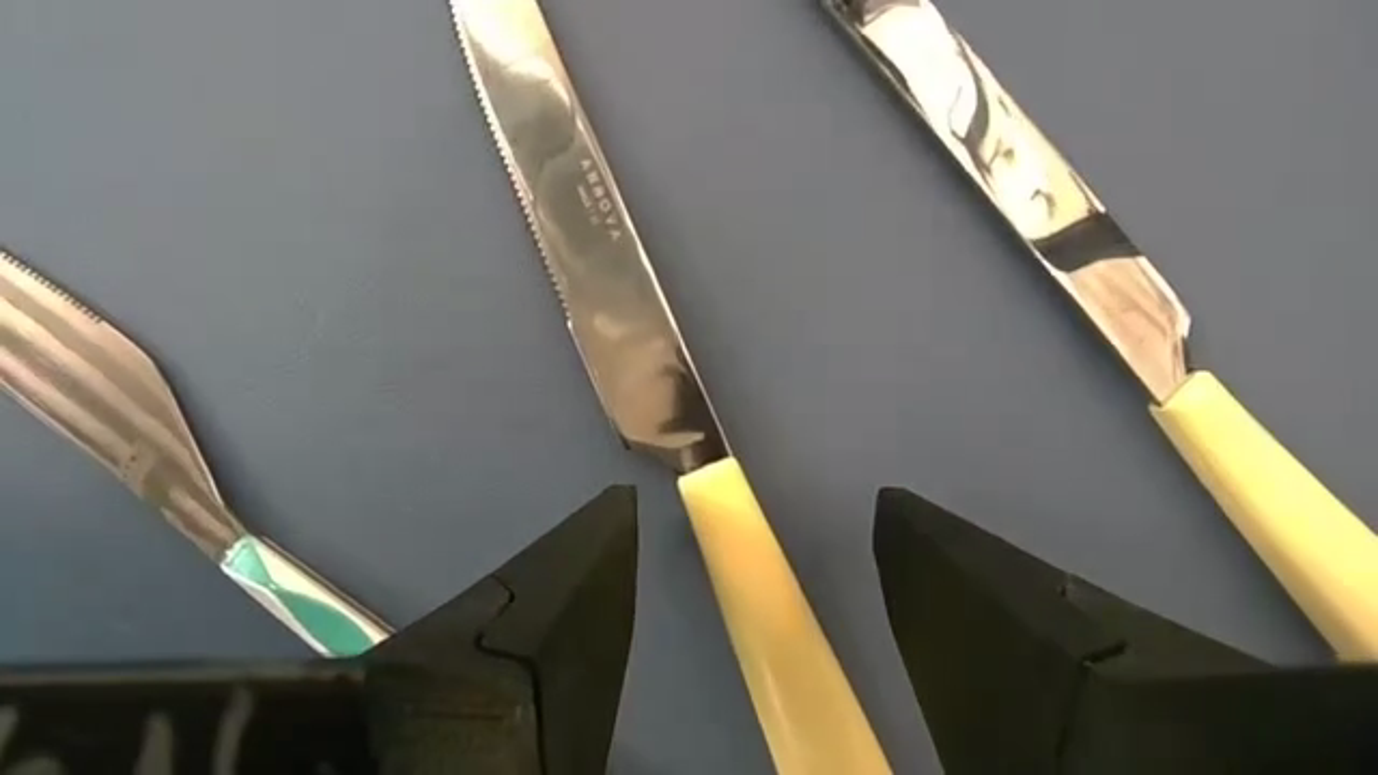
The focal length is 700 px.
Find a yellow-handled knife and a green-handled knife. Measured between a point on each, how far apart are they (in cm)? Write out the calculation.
Yellow-handled knife: at (1314, 541), depth ≈ 9.9 cm
Green-handled knife: at (78, 373), depth ≈ 11.1 cm
Gap across the image ≈ 19.0 cm
Depth gap = 11.1 - 9.9 = 1.2 cm
Straight-line distance = sqrt(gap across the image^2 + depth gap^2) = sqrt(19.0^2 + 1.2^2) = 19.0 cm
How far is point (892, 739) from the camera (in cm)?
11.3
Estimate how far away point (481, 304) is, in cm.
11.2
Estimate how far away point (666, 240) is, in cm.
11.2
